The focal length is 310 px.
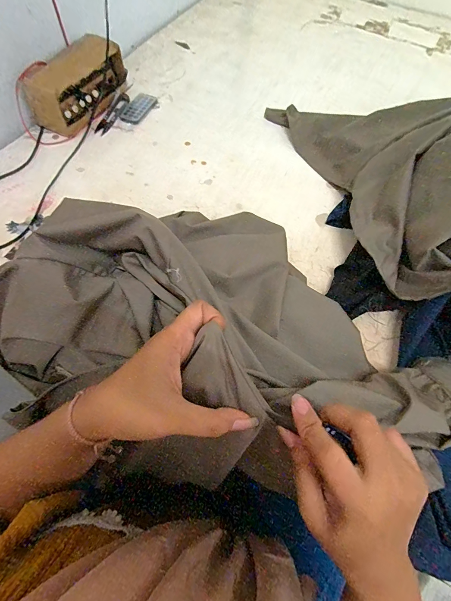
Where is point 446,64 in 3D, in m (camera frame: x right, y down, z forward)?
(0.493, -0.527, 0.690)

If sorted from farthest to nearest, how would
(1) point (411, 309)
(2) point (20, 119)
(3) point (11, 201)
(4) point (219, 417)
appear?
(2) point (20, 119), (3) point (11, 201), (1) point (411, 309), (4) point (219, 417)

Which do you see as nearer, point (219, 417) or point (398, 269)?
point (219, 417)

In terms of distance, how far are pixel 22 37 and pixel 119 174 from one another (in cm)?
25.0

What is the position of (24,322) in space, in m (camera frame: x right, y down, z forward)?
(-0.208, 0.023, 0.320)

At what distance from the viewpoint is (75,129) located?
21.19 inches

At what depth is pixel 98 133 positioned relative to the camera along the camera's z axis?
0.548 m

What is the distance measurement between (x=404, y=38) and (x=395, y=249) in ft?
2.321

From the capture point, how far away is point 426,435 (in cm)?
28.8

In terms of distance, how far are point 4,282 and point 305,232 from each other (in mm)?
392

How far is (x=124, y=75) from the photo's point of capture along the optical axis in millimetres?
577

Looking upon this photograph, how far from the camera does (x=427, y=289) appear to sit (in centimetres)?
36.8

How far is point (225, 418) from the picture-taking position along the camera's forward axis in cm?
21.8

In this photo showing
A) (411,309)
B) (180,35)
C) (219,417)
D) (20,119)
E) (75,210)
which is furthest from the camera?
(180,35)

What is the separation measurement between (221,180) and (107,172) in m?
0.189

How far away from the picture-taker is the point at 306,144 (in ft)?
1.833

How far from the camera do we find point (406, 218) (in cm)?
39.6

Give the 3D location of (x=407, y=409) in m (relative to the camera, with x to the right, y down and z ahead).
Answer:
(0.168, 0.101, 0.285)

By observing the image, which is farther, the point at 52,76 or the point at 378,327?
the point at 52,76

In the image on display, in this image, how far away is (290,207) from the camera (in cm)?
49.6

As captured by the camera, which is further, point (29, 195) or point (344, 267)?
point (29, 195)

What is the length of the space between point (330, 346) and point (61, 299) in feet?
0.997

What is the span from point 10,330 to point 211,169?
0.390 meters
